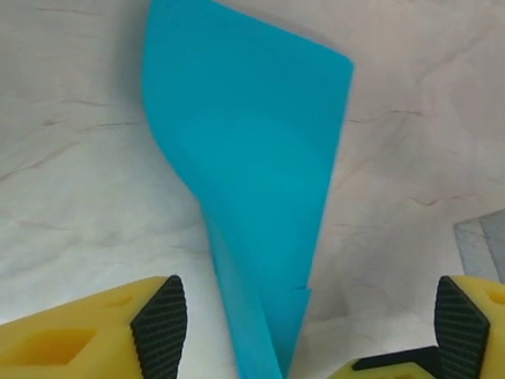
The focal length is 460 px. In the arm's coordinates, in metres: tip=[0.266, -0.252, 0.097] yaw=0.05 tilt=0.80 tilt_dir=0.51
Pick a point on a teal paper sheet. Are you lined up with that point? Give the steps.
Teal paper sheet: pixel (246, 97)
Spot straight below the gripper: (147, 214)
Gap right in the picture ≈ 0.039 m
Gap up in the picture ≈ 0.037 m
Picture right, in the arm's axes = (cos(yaw), sin(yaw)) = (cos(0.05), sin(0.05)) = (0.999, 0.050)
Picture up, in the arm's axes = (-sin(yaw), cos(yaw)) = (-0.050, 0.999)
Move = gap right × picture right + gap up × picture up = 0.039 × (0.999, 0.050) + 0.037 × (-0.050, 0.999) = (0.037, 0.039) m
New position = tip + move = (0.266, -0.252) + (0.037, 0.039) = (0.303, -0.213) m
Distance to move = √(0.037² + 0.039²) = 0.054 m
Lined up (within 0.02 m)? 0.054 ≥ 0.02, so no
